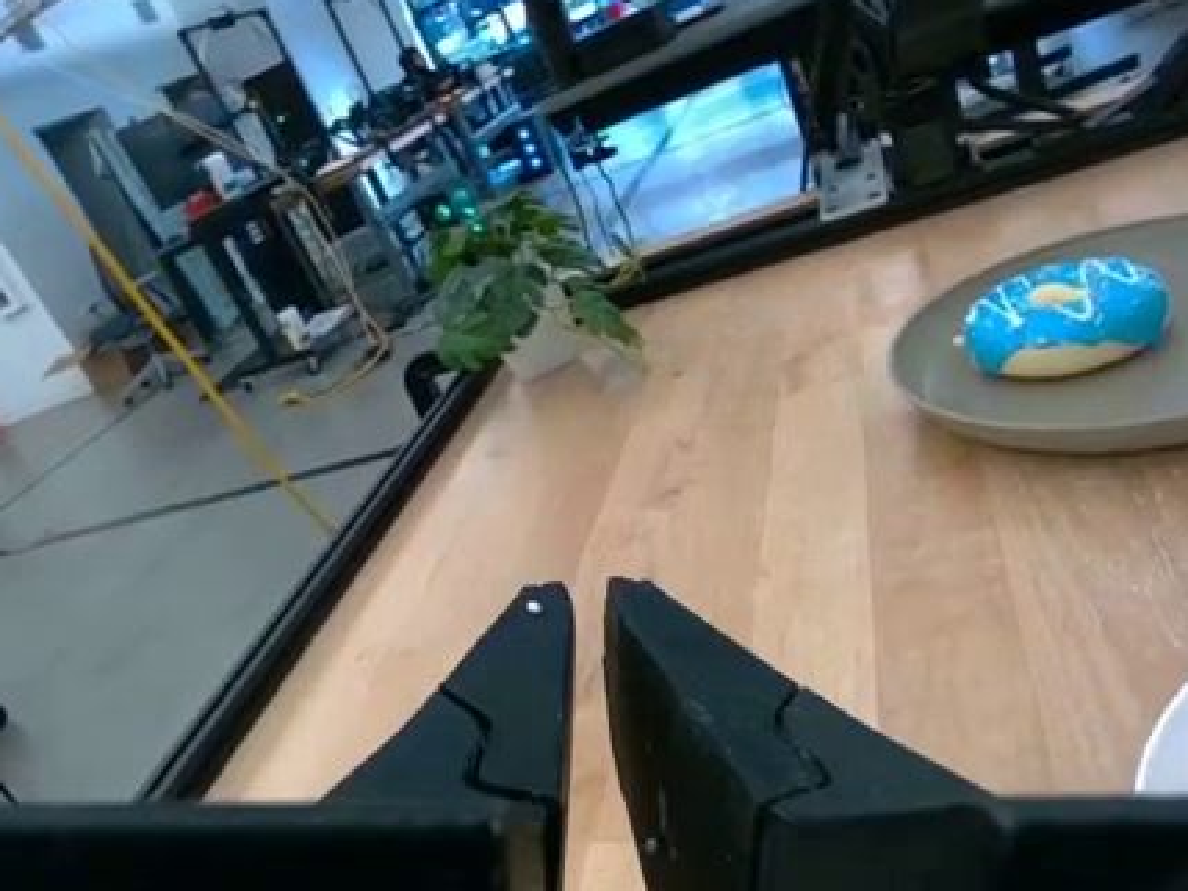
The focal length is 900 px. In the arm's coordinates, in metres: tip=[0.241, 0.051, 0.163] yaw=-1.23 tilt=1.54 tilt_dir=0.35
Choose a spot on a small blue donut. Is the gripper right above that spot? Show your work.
Small blue donut: at (1075, 314)
Where the gripper would land: below the image
Gap right in the image ≈ 0.212 m
Gap up in the image ≈ 0.291 m
Image right, in the arm's axes = (cos(yaw), sin(yaw)) = (cos(-1.23), sin(-1.23)) = (0.334, -0.942)
Image up, in the arm's axes = (-sin(yaw), cos(yaw)) = (0.942, 0.334)
Move = gap right · image right + gap up · image up = 0.212 · (0.334, -0.942) + 0.291 · (0.942, 0.334) = (0.345, -0.103) m
Goal = tip + move = (0.241, 0.051) + (0.345, -0.103) = (0.586, -0.052) m
Length of the move = √(0.345² + (-0.103)²) = 0.360 m
Lined up (within 0.02 m)? 0.360 ≥ 0.02, so no
